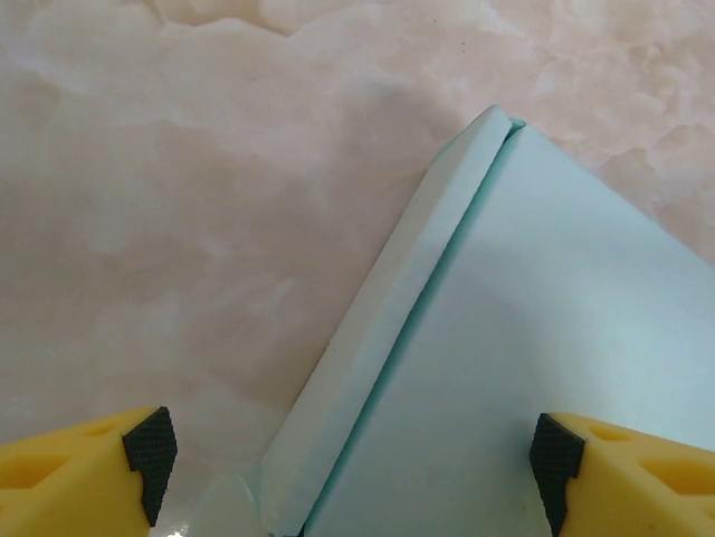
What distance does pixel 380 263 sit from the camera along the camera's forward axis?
123 mm

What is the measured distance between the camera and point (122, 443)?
7.5 cm

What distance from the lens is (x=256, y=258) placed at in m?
0.12

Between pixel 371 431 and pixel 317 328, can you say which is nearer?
pixel 371 431

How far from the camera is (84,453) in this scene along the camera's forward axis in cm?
6.9

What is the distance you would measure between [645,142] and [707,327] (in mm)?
84

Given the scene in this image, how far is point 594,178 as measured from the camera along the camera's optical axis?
0.344 feet

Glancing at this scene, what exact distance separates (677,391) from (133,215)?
0.475 feet

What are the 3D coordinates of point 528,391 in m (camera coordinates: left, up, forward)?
(-0.040, -0.026, 0.098)

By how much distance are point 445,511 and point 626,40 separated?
0.578ft

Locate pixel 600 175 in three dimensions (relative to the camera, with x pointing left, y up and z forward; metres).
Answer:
(-0.090, 0.035, 0.156)

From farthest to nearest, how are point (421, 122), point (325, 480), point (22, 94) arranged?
point (421, 122) > point (22, 94) > point (325, 480)

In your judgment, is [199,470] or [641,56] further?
[641,56]

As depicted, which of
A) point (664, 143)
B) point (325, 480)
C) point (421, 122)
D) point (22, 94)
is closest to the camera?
point (325, 480)

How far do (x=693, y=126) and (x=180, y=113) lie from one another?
0.19m

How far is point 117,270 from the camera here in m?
0.11

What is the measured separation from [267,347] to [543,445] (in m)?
0.07

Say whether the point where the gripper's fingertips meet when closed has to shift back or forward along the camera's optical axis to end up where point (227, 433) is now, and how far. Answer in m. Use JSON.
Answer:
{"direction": "forward", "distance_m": 0.024}

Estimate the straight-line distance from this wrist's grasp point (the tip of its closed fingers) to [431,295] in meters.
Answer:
0.03

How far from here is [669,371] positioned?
106mm

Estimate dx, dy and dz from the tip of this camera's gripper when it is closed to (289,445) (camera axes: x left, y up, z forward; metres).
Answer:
(0.014, -0.005, 0.006)

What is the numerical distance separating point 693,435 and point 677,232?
0.09 m

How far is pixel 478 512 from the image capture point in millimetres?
94

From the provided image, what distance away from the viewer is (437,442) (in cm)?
9.2

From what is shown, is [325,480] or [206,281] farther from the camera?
[206,281]

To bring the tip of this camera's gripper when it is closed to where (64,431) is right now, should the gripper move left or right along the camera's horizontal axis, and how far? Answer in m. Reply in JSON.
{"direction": "left", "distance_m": 0.052}

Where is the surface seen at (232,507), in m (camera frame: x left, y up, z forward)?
(0.028, -0.056, 0.105)
